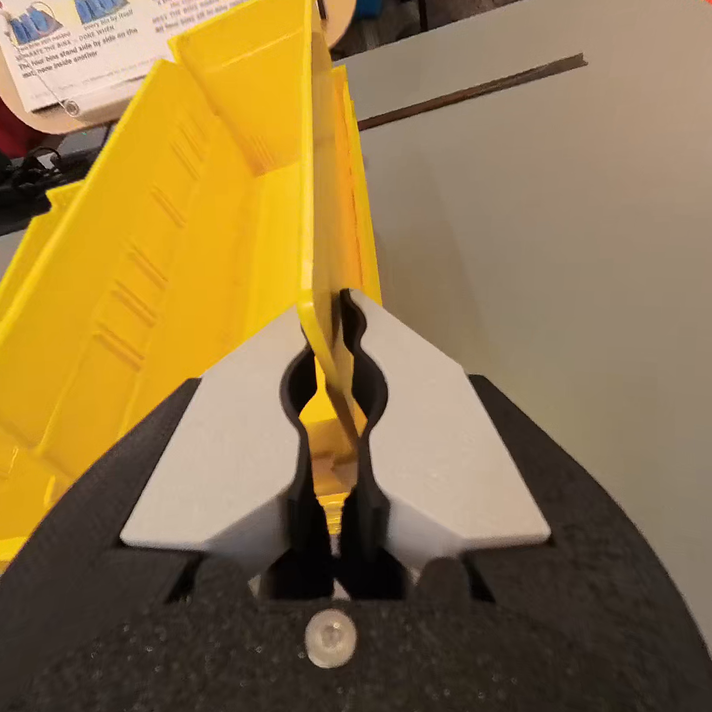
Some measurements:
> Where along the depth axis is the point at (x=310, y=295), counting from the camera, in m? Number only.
0.109
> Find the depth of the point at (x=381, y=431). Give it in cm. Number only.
8.2
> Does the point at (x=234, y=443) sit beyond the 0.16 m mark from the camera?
No.
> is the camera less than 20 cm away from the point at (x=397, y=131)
No.
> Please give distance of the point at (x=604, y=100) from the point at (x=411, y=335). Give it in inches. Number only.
17.3
